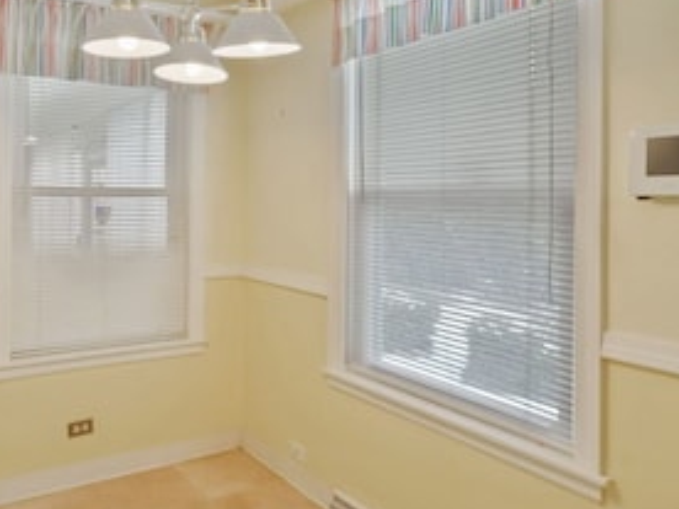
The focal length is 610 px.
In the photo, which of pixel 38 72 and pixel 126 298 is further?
pixel 126 298

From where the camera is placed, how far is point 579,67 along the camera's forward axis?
200cm

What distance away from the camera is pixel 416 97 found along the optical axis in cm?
252

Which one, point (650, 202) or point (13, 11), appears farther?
point (13, 11)

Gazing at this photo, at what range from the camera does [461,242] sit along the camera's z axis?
2.42 meters

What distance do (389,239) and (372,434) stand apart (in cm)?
81

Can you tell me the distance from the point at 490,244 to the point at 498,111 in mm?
456

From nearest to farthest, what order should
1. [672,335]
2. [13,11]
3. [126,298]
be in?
[672,335] < [13,11] < [126,298]

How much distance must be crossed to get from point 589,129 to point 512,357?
78 centimetres

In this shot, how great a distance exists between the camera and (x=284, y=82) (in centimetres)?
307

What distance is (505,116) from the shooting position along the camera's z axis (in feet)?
7.34

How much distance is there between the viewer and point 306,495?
3.01 meters

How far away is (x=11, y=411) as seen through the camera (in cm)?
259

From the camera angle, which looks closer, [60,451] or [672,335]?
[672,335]

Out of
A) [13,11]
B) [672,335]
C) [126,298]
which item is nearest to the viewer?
[672,335]

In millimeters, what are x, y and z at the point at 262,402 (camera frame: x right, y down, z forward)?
(-453, 779, 3313)

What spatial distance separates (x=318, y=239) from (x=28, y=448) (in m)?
1.68

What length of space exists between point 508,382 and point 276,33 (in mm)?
1427

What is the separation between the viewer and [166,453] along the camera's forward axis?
314 cm

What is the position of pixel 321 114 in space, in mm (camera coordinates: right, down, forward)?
(-118, -658, 2865)

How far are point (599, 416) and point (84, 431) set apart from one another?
216 cm

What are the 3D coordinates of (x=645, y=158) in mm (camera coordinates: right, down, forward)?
(768, -266, 1867)

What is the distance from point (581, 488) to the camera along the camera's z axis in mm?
2052
